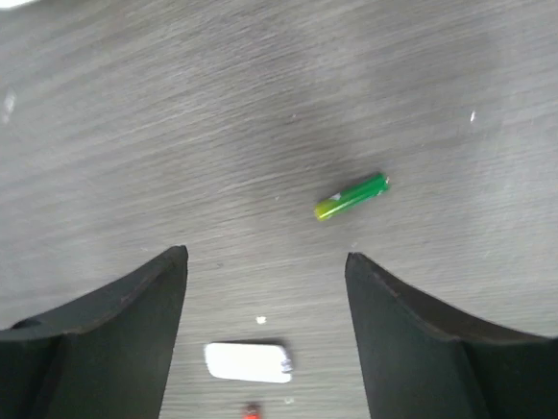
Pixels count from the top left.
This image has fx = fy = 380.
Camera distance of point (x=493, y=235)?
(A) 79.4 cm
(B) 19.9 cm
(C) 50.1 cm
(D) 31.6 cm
(B)

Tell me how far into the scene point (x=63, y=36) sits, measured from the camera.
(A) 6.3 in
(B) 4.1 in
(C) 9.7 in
(C)

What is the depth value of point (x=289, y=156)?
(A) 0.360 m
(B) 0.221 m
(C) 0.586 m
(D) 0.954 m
(B)

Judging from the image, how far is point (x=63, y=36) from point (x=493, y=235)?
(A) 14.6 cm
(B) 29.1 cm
(B)

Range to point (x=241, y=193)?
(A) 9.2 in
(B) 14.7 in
(A)

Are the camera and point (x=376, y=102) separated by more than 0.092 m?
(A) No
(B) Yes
(B)

